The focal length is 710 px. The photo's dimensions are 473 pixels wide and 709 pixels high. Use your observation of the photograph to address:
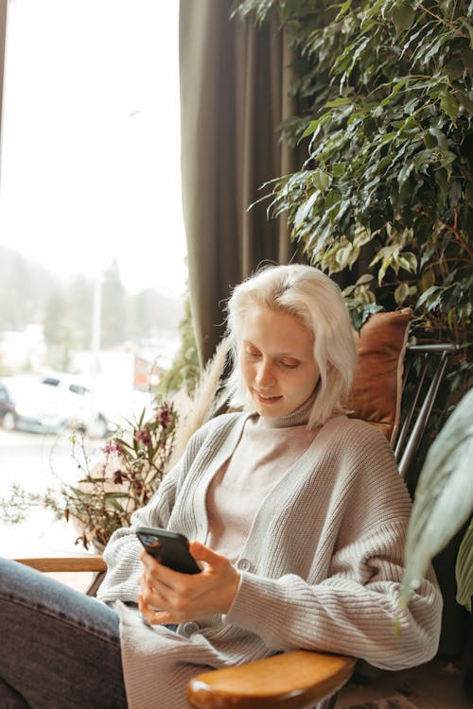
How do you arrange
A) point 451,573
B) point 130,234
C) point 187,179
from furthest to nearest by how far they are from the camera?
point 130,234, point 187,179, point 451,573

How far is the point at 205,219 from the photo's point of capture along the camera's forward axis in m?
2.55

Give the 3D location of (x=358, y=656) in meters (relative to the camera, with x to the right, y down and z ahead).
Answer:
(0.19, 0.47, 1.09)

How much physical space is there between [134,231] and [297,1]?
3.75 ft

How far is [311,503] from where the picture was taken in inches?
51.7

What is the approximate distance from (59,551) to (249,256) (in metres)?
1.34

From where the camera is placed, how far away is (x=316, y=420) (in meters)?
1.43

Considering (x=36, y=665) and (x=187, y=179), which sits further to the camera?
(x=187, y=179)

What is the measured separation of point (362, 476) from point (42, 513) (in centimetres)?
205

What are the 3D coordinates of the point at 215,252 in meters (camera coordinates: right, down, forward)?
(-0.08, -0.37, 2.58)

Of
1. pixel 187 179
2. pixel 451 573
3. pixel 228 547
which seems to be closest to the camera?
pixel 228 547

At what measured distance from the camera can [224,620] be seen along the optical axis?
114 centimetres

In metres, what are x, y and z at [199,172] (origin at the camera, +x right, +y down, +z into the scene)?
(-0.13, -0.65, 2.54)

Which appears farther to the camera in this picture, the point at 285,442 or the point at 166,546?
the point at 285,442

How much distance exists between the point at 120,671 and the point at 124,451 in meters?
0.87

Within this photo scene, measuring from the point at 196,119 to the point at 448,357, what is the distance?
1378 millimetres

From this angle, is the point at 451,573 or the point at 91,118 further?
the point at 91,118

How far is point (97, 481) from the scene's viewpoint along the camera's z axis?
2.05 metres

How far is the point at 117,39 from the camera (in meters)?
2.88

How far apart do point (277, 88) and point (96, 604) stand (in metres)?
1.98

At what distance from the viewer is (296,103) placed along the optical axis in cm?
254

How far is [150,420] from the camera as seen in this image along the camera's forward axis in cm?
220

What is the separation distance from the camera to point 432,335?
7.69 feet
